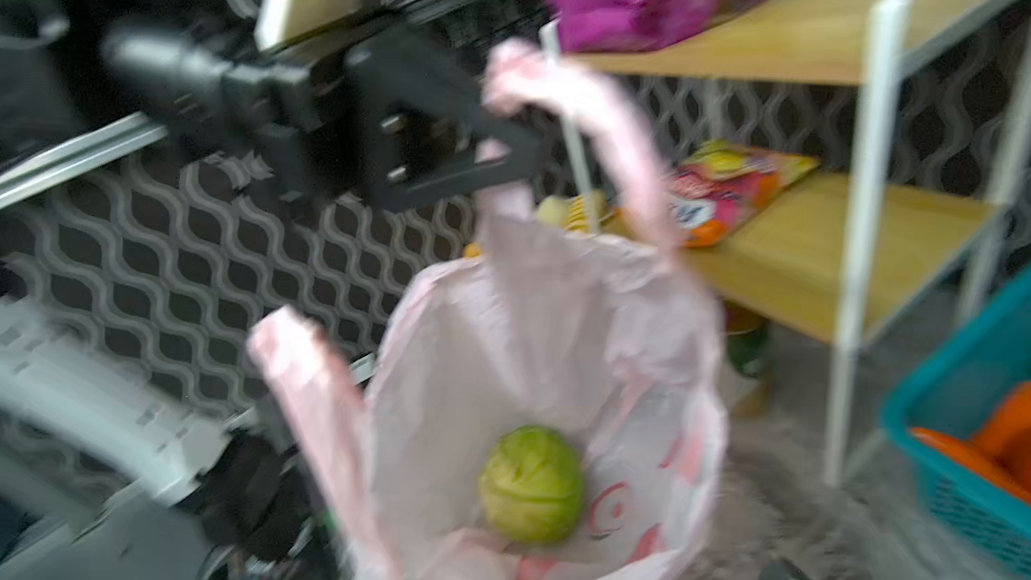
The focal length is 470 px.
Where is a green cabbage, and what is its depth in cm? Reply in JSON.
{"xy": [531, 494], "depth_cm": 37.9}
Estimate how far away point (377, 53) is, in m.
0.178
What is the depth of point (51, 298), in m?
0.568
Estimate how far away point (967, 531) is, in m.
0.346
